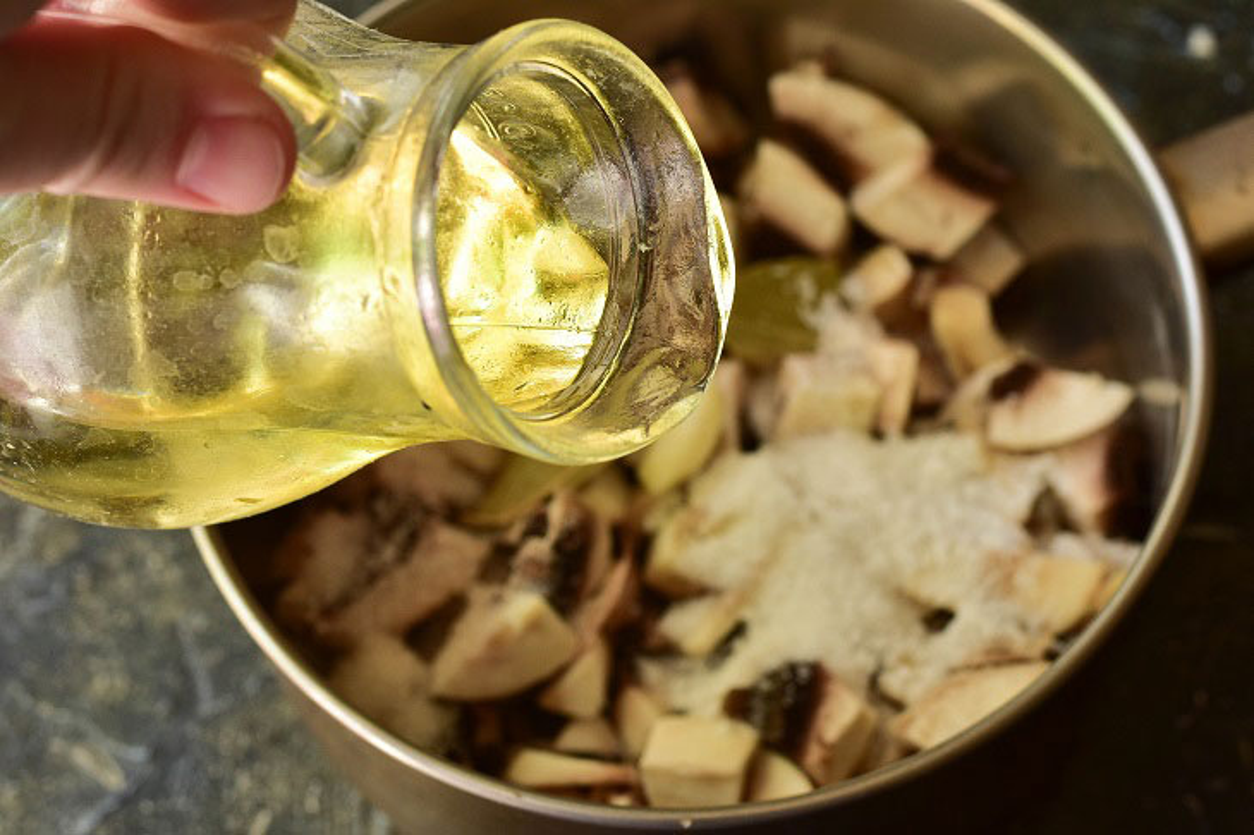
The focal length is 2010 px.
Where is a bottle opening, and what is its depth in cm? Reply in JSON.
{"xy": [567, 244], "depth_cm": 26.8}
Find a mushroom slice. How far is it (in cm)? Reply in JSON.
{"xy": [411, 586], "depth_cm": 33.6}
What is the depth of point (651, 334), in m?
0.27
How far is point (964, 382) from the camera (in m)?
0.36
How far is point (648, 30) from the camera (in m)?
0.37
